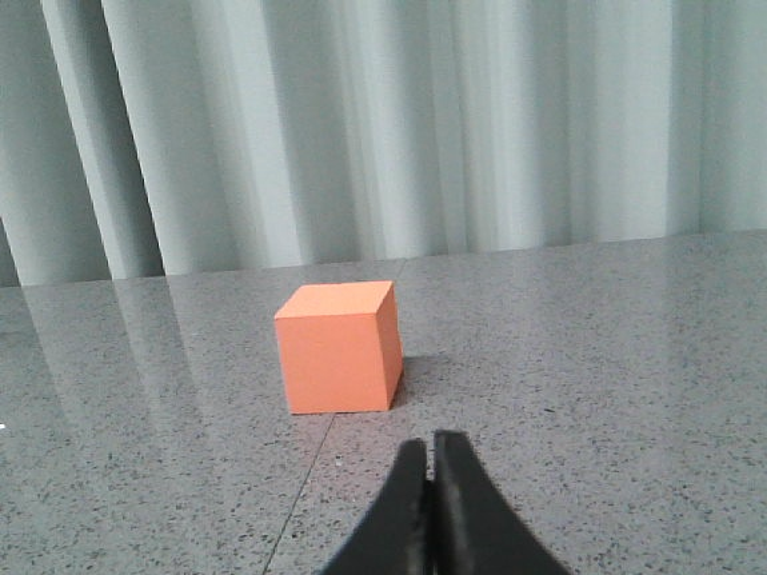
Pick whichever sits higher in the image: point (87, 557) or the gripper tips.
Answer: The gripper tips are higher in the image.
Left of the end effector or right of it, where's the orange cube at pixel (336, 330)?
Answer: For alignment with the orange cube at pixel (336, 330), the direction of travel is left.
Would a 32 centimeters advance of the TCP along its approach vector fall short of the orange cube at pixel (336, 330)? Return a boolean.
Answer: False
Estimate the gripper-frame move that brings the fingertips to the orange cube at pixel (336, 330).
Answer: In gripper coordinates, the offset from the fingertips to the orange cube at pixel (336, 330) is 5.4 centimeters to the left, 7.3 centimeters down and 24.5 centimeters forward.
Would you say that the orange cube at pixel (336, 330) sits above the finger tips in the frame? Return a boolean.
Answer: True.
